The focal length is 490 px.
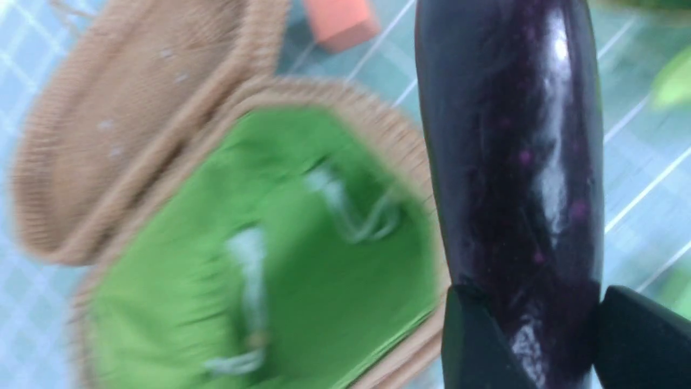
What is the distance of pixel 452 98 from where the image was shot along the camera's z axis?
0.345 feet

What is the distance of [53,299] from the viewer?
47.0 cm

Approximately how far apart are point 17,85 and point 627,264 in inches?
21.84

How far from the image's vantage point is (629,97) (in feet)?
1.00

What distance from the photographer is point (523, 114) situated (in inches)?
3.82

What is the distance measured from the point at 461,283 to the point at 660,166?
0.25 m

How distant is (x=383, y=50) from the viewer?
0.36 meters

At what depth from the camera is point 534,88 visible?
95 mm

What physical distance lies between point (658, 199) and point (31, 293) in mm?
541

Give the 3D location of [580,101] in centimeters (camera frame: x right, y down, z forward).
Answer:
(4.5, -1.9, 9.6)

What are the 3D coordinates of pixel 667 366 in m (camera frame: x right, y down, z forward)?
(0.057, 0.029, 0.087)

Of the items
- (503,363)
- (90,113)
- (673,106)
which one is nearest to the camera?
(503,363)

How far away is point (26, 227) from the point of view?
0.42 metres

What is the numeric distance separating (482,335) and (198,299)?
0.28 meters

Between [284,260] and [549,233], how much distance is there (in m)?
0.26

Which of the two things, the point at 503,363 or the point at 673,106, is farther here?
the point at 673,106

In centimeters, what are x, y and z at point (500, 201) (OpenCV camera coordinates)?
(3.2, 0.0, 10.3)

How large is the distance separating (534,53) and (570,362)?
64mm

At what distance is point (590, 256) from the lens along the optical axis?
10.3 cm

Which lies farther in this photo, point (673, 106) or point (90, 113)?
point (90, 113)

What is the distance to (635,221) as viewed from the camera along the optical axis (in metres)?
0.30

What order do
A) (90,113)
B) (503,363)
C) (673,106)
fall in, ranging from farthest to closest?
(90,113), (673,106), (503,363)
